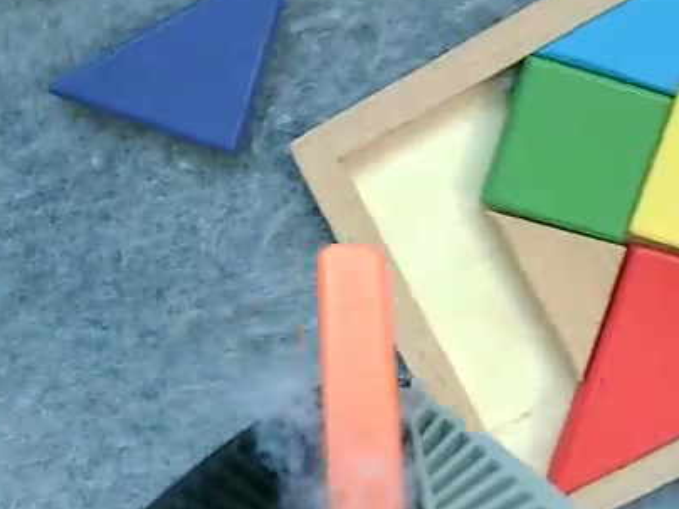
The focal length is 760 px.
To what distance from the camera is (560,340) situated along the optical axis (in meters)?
0.185

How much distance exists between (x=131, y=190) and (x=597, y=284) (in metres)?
0.117

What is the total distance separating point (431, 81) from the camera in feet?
0.582

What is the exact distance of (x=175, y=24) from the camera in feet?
0.593

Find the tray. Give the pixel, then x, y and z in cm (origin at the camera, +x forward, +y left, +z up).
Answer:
(402, 103), at (17.9, -1.5, 3.5)

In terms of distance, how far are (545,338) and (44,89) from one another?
0.138 metres

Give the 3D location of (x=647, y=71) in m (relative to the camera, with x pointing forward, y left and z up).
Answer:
(0.171, -0.070, 0.041)

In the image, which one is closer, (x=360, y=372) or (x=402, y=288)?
(x=360, y=372)

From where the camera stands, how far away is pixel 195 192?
0.194 meters

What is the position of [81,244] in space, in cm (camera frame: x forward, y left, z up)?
(19.8, 6.5, 0.2)

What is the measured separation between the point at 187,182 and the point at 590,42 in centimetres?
10.2

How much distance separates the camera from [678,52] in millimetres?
170

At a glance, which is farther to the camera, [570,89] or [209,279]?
[209,279]

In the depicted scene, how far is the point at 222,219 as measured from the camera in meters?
0.194

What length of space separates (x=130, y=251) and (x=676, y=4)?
0.466ft

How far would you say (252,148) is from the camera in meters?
0.191

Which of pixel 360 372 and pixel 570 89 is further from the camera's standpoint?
pixel 570 89

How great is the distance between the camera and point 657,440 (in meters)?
0.179
